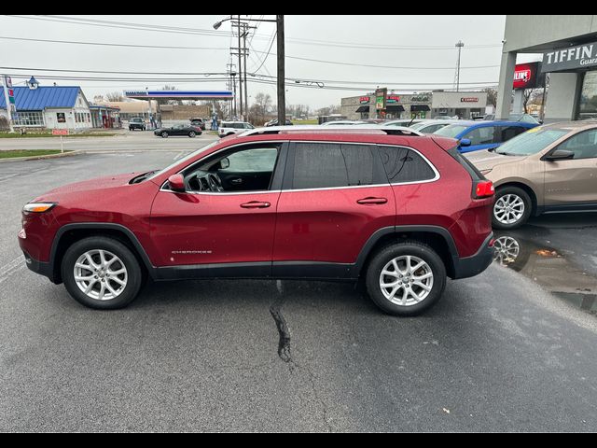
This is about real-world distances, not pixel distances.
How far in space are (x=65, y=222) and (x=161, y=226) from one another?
35.4 inches

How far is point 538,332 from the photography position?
3.68m

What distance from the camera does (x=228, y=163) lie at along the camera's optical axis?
16.6 feet

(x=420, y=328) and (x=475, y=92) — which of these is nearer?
(x=420, y=328)

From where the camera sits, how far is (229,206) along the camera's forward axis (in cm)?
377

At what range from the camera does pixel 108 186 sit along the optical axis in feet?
13.4

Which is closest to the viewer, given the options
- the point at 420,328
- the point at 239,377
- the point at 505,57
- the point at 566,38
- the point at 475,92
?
the point at 239,377

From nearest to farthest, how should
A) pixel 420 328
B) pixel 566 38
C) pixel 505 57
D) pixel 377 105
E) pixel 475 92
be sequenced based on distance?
pixel 420 328 → pixel 566 38 → pixel 505 57 → pixel 377 105 → pixel 475 92

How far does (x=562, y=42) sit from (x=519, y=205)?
13.4m

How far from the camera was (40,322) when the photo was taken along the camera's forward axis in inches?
149

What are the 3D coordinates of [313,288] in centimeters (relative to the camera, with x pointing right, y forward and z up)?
(17, 464, -72)

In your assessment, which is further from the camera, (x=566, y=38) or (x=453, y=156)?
(x=566, y=38)

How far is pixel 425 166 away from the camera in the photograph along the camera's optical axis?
12.7ft

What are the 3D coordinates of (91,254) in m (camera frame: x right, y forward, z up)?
(-1.96, 3.95, -0.29)

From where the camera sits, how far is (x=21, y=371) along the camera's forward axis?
3.05 m

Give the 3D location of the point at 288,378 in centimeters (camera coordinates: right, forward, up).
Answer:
(-7, 303, -112)

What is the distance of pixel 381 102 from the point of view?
34.6 meters

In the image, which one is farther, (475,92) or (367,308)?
(475,92)

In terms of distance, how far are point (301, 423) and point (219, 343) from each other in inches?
46.0

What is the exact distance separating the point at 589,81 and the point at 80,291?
62.0ft

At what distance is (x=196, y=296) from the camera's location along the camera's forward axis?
4395mm

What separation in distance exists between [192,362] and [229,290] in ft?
4.53

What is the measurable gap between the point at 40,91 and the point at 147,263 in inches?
2587
